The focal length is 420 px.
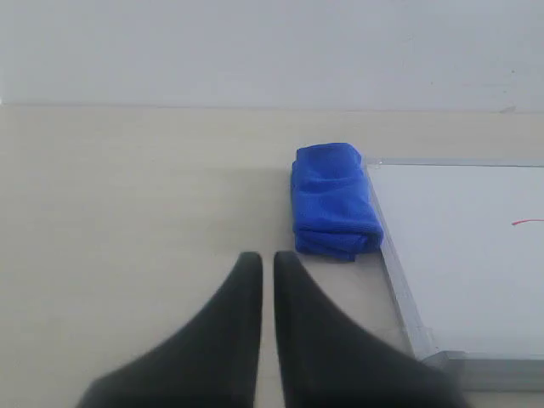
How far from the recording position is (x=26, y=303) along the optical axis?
1.110ft

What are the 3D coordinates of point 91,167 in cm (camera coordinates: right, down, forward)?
(-21.7, -2.1, 51.1)

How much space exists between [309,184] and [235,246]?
0.327 ft

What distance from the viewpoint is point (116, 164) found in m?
0.52

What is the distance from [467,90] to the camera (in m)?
0.66

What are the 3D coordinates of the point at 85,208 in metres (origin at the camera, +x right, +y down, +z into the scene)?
(-0.194, 0.025, 0.443)

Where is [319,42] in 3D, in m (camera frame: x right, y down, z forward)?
(0.073, -0.213, 0.627)

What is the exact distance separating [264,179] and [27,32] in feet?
1.44

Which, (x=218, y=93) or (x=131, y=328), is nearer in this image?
(x=131, y=328)

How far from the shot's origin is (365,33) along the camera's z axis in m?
0.61

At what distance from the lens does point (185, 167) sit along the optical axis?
0.52 metres

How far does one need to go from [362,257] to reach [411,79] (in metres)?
0.37

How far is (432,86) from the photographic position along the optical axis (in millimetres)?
655

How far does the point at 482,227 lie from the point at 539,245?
52 mm

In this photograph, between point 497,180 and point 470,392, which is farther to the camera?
point 497,180

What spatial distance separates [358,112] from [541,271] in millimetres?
370

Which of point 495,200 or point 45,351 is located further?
point 495,200

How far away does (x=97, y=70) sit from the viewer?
66.6 centimetres

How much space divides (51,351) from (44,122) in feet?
1.34

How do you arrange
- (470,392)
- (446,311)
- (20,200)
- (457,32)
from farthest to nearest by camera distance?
(457,32) → (20,200) → (446,311) → (470,392)

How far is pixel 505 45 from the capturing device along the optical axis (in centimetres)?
61.1

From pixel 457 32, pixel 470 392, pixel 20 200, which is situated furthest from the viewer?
pixel 457 32

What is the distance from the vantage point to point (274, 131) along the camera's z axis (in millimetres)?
611
